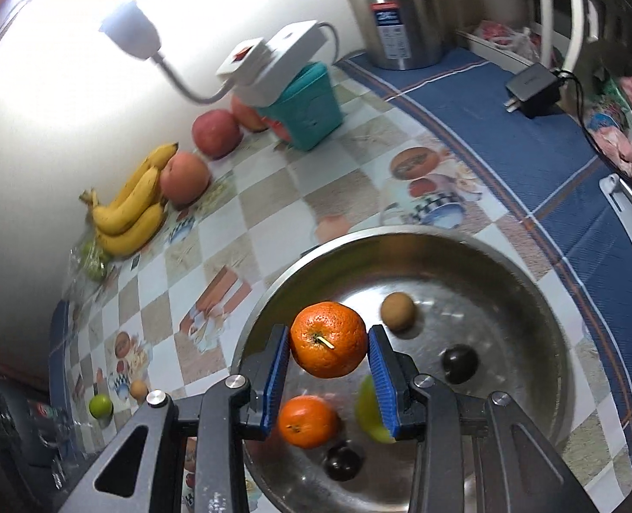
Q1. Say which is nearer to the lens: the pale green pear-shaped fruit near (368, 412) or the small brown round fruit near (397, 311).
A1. the pale green pear-shaped fruit

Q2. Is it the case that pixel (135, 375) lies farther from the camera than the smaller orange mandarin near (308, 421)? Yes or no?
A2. yes

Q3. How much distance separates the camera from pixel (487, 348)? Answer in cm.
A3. 15.0 centimetres

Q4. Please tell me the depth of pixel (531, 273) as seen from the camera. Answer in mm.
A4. 154 millimetres

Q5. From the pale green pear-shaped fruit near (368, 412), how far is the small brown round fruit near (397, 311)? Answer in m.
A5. 0.068 metres

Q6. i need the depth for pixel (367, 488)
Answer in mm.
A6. 137 millimetres

